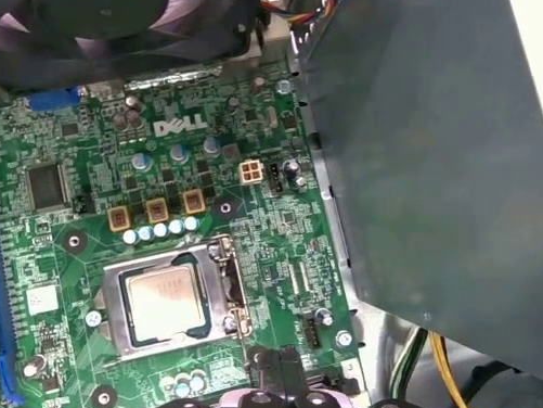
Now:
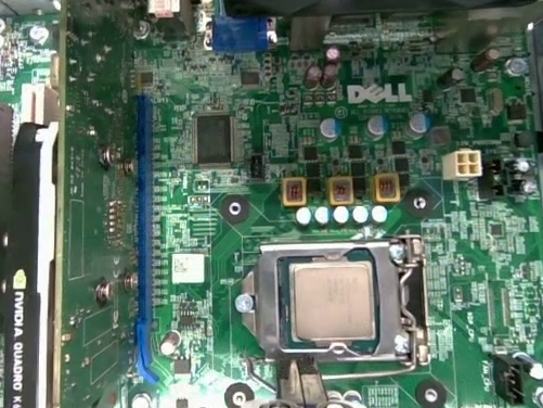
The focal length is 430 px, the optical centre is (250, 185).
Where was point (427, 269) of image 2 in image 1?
[240, 259]
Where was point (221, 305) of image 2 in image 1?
[76, 324]
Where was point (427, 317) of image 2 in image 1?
[245, 297]
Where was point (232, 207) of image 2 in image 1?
[72, 241]
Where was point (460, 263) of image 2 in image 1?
[265, 249]
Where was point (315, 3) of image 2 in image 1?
[84, 76]
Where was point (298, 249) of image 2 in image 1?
[134, 263]
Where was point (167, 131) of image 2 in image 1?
[4, 187]
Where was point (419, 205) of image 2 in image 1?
[226, 210]
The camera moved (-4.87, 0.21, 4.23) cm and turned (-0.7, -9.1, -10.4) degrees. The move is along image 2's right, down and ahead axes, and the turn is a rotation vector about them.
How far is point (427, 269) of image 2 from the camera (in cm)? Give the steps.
Same point in image 1: (240, 259)
Lens distortion: small
With the camera's turn undone = (240, 259) rotated by (0.7, 9.1, 10.4) degrees = (295, 257)
Disparity in x = 295 − 427 = -132 px
Pixels from centre = 295 − 250 = 45 px
Depth = (focal length × move right − pixels from centre × move ahead) ÷ disparity = (430 × (-4.87) − 45 × 4.23) ÷ (-132) = (-2094.1 − 190.35) ÷ (-132) = -2284.45 ÷ (-132) = 17.3 cm
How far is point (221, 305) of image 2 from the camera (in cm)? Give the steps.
Same point in image 1: (76, 324)
Lens distortion: small
With the camera's turn undone = (76, 324) rotated by (0.7, 9.1, 10.4) degrees = (131, 285)
Disparity in x = 131 − 221 = -90 px
Pixels from centre = 131 − 250 = -119 px
Depth = (focal length × move right − pixels from centre × move ahead) ÷ disparity = (430 × (-4.87) − (-119) × 4.23) ÷ (-90) = (-2094.1 − (-503.37)) ÷ (-90) = -1590.73 ÷ (-90) = 17.7 cm
